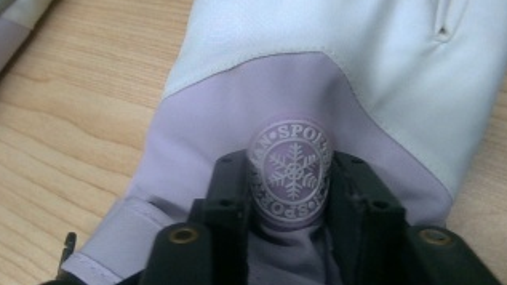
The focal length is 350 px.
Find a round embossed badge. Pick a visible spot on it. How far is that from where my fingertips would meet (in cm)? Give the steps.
Where the fingertips would meet: pixel (281, 186), depth ≈ 11.2 cm
Round embossed badge: pixel (290, 148), depth ≈ 8.3 cm
Ahead = object depth − fingertip depth = 8.3 − 11.2 = -2.9 cm
Right of the fingertips ≈ 0.0 cm
Down from the fingertips ≈ -1.1 cm
Total distance = √(ahead² + right² + down²) = √((-2.9)² + 0.0² + (-1.1)²) = 3.1 cm
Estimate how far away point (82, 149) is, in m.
0.148
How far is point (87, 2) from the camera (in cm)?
18.2
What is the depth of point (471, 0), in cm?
9.5
